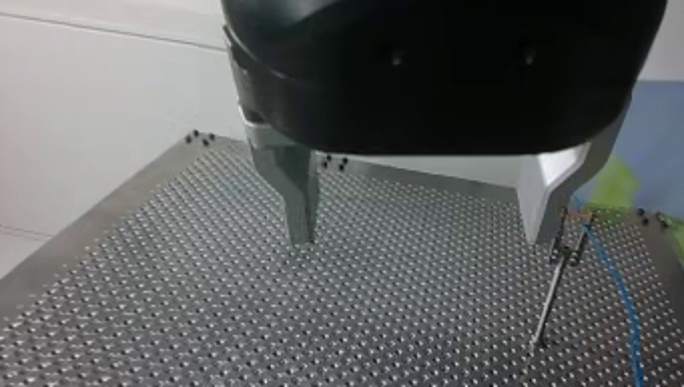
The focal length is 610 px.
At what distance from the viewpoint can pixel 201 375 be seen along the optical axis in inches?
22.97

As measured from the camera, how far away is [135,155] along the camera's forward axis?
1.72 meters

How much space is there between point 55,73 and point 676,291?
5.054ft

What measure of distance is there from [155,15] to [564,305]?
138.4 cm

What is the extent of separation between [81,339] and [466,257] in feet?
1.55

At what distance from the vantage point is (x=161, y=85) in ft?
5.23

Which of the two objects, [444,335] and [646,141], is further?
[646,141]

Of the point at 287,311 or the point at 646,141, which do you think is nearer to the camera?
the point at 287,311

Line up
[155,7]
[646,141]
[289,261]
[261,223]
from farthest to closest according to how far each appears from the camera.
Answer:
[155,7] → [646,141] → [261,223] → [289,261]

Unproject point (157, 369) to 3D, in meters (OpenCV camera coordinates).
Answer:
(-0.175, 0.168, 0.586)

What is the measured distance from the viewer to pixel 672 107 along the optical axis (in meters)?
1.27

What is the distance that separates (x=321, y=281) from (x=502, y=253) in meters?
0.27

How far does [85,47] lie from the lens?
1.59 meters

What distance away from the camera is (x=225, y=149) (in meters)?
1.05

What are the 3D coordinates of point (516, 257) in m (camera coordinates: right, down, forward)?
(0.239, 0.088, 0.822)

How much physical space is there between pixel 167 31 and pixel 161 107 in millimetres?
194

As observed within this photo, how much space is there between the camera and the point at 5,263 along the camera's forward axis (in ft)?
6.05

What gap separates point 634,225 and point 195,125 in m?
1.11

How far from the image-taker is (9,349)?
1.942 feet

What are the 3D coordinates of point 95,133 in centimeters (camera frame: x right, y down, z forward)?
(-67.2, -16.4, 171.4)

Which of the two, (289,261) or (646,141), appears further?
(646,141)

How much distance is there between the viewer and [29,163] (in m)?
1.82

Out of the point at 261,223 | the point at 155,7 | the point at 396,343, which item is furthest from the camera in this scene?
the point at 155,7
